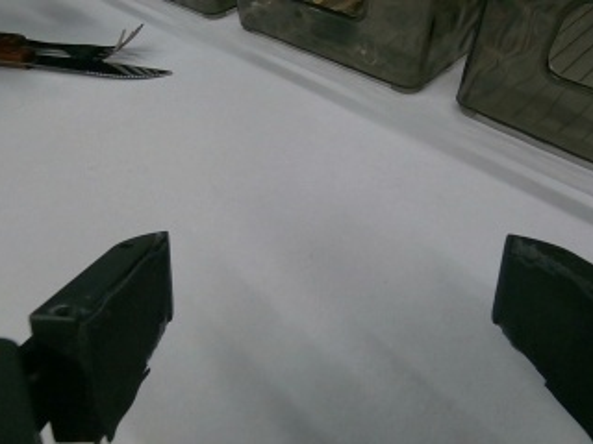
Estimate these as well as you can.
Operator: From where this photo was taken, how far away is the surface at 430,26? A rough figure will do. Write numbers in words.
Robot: nineteen centimetres
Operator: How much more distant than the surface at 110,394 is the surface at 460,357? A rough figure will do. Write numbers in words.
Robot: six centimetres
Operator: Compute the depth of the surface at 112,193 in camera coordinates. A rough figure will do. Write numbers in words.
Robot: nineteen centimetres
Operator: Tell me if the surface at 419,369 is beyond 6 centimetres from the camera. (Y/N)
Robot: Y
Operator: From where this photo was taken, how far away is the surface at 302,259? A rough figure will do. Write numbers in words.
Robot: fifteen centimetres
